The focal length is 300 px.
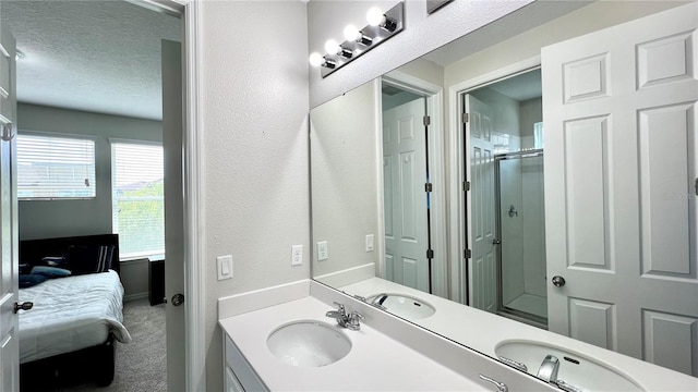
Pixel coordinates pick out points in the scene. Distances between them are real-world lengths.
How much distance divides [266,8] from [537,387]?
1891 millimetres

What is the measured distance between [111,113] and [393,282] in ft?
15.3

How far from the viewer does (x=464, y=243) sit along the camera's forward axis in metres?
1.02

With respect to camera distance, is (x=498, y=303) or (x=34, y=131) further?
(x=34, y=131)

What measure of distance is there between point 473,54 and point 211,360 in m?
1.66

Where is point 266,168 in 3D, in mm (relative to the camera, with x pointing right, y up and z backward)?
(-426, 144, -1532)

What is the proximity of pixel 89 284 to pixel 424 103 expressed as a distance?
12.3 ft

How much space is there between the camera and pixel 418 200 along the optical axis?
1.17 metres

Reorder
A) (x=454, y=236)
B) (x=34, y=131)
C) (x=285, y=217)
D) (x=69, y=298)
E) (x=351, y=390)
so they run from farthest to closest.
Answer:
1. (x=34, y=131)
2. (x=69, y=298)
3. (x=285, y=217)
4. (x=454, y=236)
5. (x=351, y=390)

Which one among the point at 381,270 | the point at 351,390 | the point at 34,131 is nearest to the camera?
the point at 351,390

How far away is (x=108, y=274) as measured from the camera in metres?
3.53

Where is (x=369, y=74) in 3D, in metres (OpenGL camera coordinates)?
(0.09, 0.55, -1.35)

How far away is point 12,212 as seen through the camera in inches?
49.3

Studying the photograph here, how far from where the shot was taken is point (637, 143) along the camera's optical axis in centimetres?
64

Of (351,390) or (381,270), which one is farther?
(381,270)

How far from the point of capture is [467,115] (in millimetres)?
1000

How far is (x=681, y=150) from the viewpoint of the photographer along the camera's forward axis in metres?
0.59

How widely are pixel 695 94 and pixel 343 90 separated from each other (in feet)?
3.94

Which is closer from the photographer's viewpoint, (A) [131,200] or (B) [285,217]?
(B) [285,217]

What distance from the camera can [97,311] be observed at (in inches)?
92.4

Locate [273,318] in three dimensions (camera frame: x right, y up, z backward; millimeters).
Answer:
(-355, -575, -1389)

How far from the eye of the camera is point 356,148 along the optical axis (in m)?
1.51

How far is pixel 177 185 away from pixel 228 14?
0.87 m
